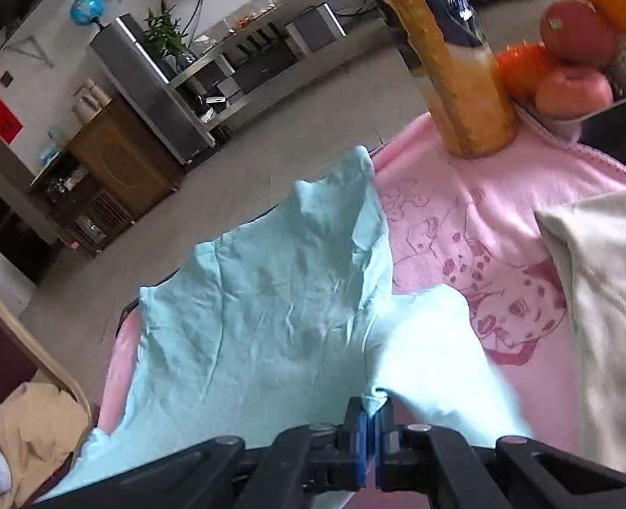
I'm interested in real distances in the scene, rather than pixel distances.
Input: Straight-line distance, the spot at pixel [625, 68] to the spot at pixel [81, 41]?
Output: 99.3 in
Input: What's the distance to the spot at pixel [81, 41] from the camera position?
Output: 78.2 in
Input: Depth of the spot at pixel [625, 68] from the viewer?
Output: 13.3 in
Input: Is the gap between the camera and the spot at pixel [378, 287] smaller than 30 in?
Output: yep
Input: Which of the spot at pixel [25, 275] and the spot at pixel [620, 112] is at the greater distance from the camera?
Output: the spot at pixel [25, 275]
